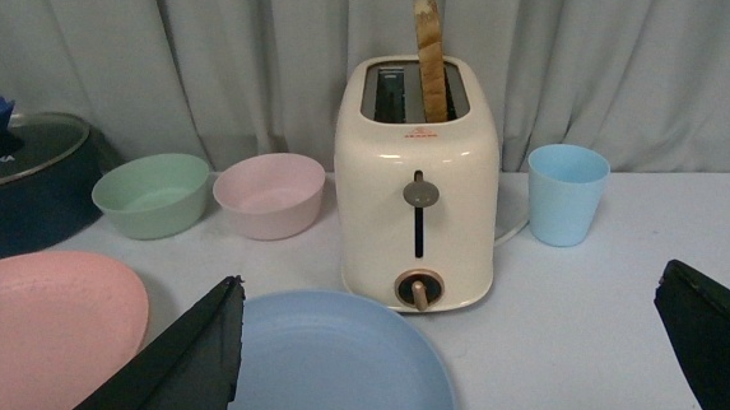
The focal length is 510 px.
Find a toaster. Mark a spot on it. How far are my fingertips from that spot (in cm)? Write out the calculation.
Where the fingertips would meet: at (429, 279), depth ≈ 10.0 cm
Toaster: at (376, 210), depth ≈ 37.6 cm
Ahead = object depth - fingertip depth = 37.6 - 10.0 = 27.6 cm
Right of the fingertips ≈ -1.7 cm
Down from the fingertips ≈ 1.1 cm
Distance = √(ahead² + right² + down²) = √(27.6² + (-1.7)² + 1.1²) = 27.7 cm
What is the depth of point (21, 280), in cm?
45.5
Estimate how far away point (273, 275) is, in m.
0.483
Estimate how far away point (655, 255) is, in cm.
49.7
